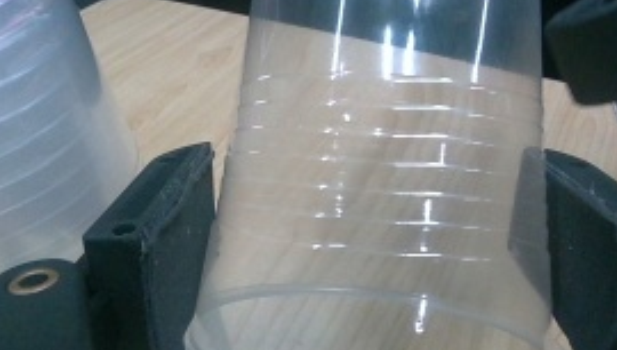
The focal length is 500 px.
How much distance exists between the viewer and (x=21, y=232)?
0.09 metres

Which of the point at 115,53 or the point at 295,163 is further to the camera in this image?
the point at 115,53

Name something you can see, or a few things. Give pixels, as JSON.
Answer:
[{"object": "clear plastic cup", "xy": [385, 175]}]

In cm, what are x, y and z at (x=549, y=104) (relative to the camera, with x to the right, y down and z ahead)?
(17.6, -5.2, 35.5)

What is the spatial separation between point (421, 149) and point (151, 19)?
1.552ft

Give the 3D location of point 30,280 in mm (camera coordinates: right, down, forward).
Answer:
(-39, 15, 70)

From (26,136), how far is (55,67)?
13 millimetres

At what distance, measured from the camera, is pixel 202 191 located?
0.09 metres

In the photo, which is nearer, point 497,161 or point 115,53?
point 497,161

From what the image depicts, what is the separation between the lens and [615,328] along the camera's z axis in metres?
0.07

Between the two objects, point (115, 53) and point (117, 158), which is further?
point (115, 53)

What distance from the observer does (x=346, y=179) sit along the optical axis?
0.244 feet

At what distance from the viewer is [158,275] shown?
7.3 centimetres

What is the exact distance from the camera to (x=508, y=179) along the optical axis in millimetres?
75

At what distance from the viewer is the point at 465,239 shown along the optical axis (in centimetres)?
7.2

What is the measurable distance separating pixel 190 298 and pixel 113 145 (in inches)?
1.25

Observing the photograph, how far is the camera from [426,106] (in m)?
0.07
